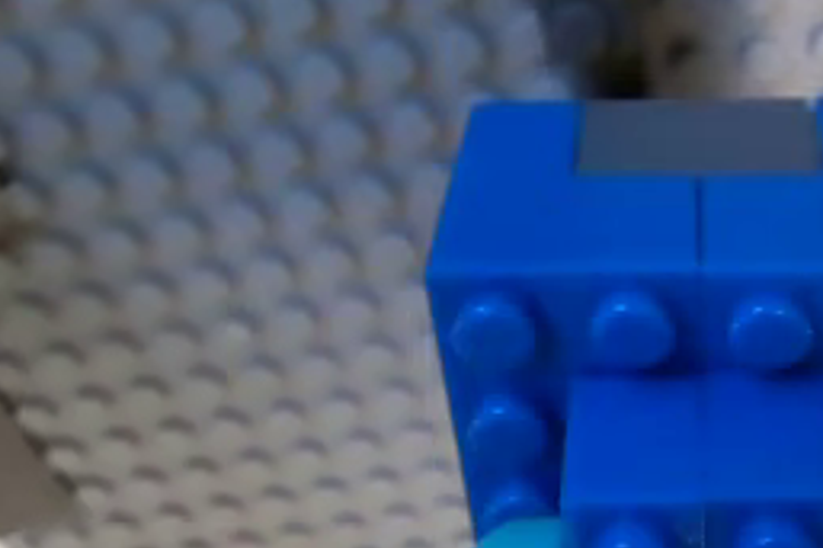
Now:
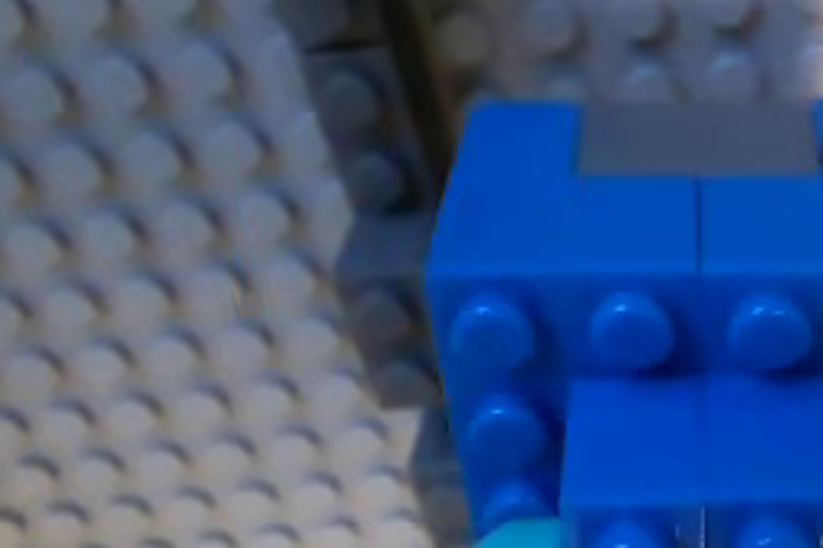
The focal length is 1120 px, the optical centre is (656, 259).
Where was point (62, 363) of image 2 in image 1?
[213, 94]
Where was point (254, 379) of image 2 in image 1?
[400, 103]
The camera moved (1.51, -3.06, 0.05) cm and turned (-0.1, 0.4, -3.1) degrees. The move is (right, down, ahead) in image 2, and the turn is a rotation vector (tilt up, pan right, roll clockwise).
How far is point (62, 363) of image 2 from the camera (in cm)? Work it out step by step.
Match in image 1: (213, 94)
Lens distortion: small
With the camera's turn undone = (213, 94) rotated by (0.1, -0.4, 3.1) degrees = (213, 68)
Shift in y = 68 - 363 = -295 px
Pixels from centre = 68 - 259 = -191 px
Depth = (focal length · move down - pixels from centre · move ahead) / shift = (1120 · (-3.06) - (-191) · 0.05) / (-295) = (-3427.2 - (-9.55)) / (-295) = -3417.65 / (-295) = 11.6 cm
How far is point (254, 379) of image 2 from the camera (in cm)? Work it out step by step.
Match in image 1: (400, 103)
Lens distortion: small
With the camera's turn undone = (400, 103) rotated by (0.1, -0.4, 3.1) degrees = (401, 87)
Shift in y = 87 - 379 = -292 px
Pixels from centre = 87 - 259 = -172 px
Depth = (focal length · move down - pixels from centre · move ahead) / shift = (1120 · (-3.06) - (-172) · 0.05) / (-292) = (-3427.2 - (-8.6)) / (-292) = -3418.6 / (-292) = 11.7 cm
